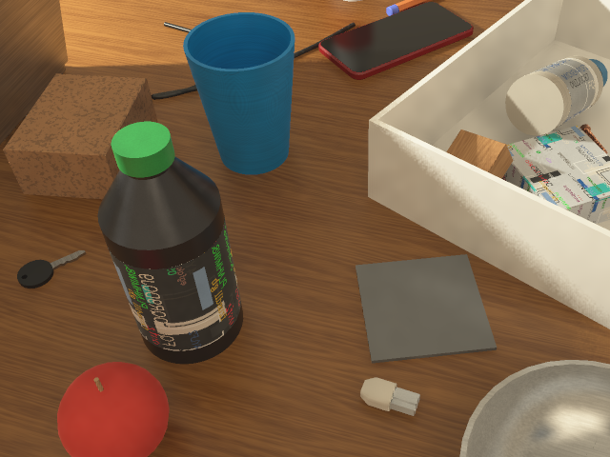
Give the depth of the point at <5, 285> relative to the camera. (Unit: mm) A rough figure will do. Reply in plain English.
=> The point at <5, 285> sits about 509 mm away.
From this vantage point, how far off is the bottle at <171, 248> in mm? A rough figure will do. Reply in plain English.
=> 377 mm from the camera.
what depth is the box at <76, 134> at
(Unit: mm) A rough figure will do. Reply in plain English.
=> About 549 mm.
